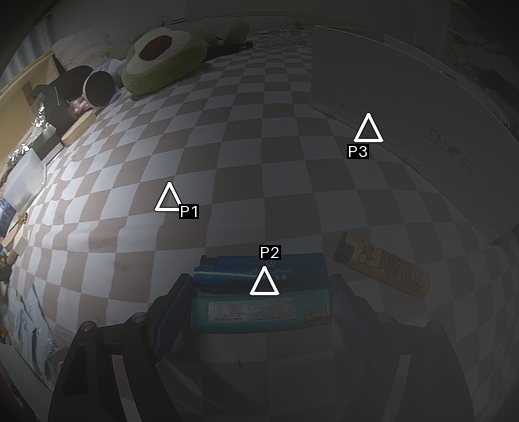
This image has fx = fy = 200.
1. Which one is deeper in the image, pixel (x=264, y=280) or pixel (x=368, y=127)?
pixel (x=368, y=127)
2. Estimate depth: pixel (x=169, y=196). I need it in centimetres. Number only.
15.4
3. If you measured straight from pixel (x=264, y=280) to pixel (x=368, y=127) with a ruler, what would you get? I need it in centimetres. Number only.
20.0
